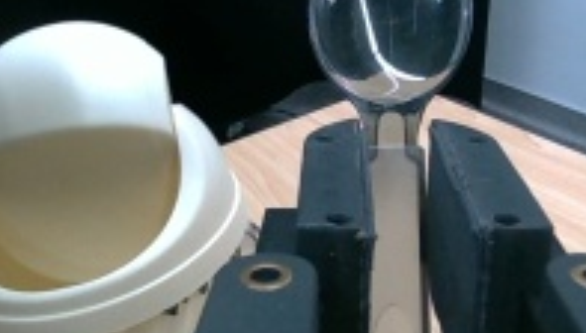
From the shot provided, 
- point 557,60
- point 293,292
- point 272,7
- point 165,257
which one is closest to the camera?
point 293,292

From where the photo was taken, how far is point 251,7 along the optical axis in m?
1.57

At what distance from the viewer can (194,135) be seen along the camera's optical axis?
29.1 cm

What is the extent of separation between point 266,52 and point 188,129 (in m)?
1.39

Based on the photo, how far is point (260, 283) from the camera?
0.07 metres

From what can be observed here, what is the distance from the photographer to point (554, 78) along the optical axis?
1.76m

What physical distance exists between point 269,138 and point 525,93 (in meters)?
1.40

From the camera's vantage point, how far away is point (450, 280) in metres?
0.09

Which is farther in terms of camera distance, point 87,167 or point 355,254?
point 87,167

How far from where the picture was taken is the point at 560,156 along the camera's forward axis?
569 millimetres

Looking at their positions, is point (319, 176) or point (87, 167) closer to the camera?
point (319, 176)

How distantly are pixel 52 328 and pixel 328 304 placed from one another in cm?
20.9

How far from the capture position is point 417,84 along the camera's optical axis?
10.5 cm

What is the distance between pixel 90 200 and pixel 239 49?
1.37 m

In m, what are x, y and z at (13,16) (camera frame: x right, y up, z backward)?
(-0.552, 0.300, -1.309)

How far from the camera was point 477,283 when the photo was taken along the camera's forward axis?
7.5 centimetres

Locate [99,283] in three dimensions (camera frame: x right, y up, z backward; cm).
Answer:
(-7.3, -4.5, -25.6)

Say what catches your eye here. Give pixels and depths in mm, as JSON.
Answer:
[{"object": "bin", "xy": [81, 209], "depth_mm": 275}]
